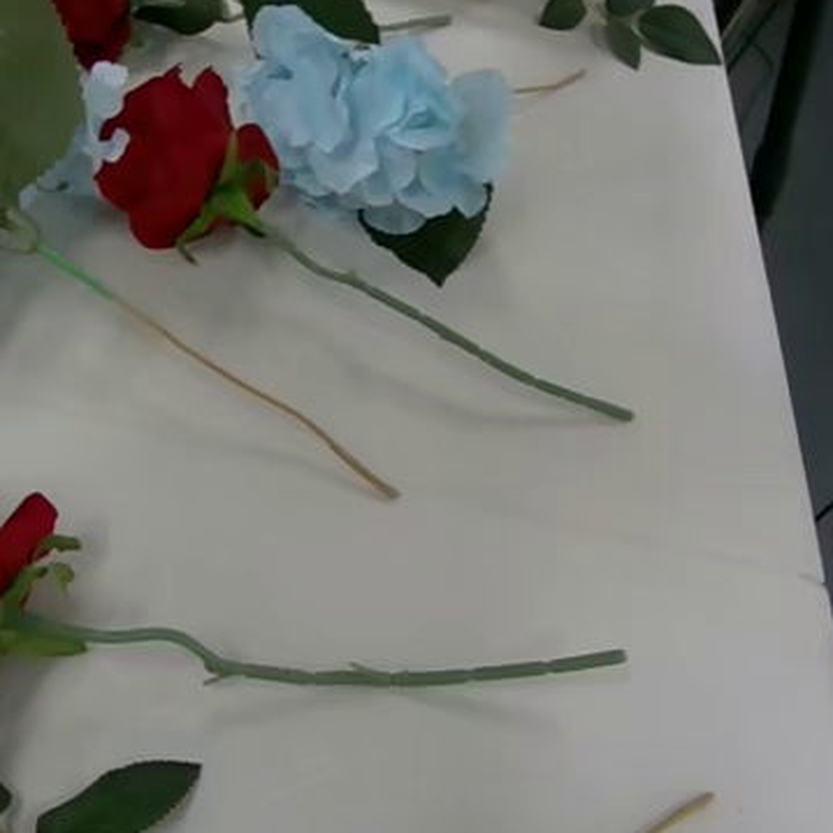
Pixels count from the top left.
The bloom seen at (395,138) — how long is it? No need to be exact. Along its longest axis, the bloom seen at (395,138) measures 6 in.
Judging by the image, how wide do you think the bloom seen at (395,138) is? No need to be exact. The estimated width of the bloom seen at (395,138) is 4 in.
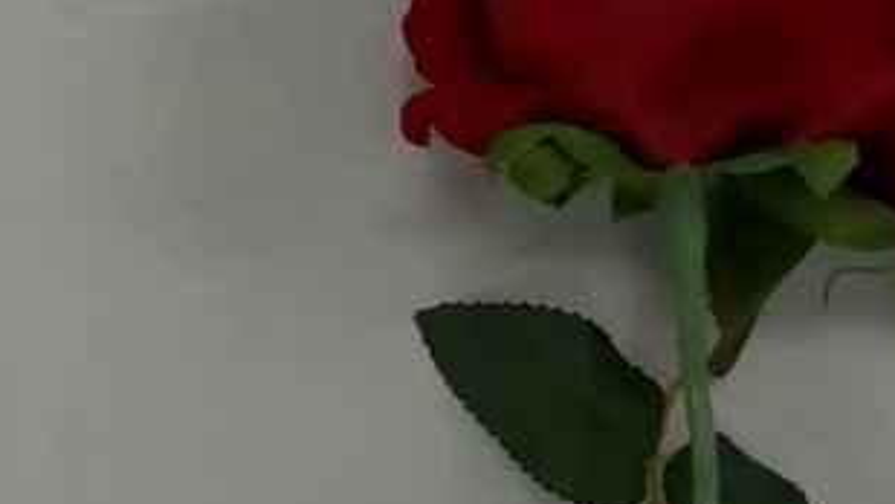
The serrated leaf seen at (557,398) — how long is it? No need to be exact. Along its longest axis, the serrated leaf seen at (557,398) measures 2 in.
